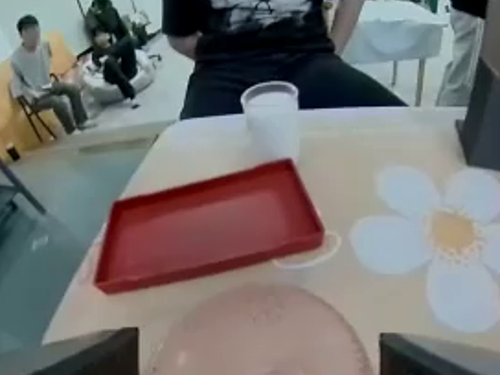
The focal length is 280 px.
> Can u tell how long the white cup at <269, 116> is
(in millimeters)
80
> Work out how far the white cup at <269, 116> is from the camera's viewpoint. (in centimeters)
25.3
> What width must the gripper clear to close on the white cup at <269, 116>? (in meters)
0.049
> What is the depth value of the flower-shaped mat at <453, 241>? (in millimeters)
199
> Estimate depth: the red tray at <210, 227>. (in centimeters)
25.1
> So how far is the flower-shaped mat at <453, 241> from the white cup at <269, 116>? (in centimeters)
19.5
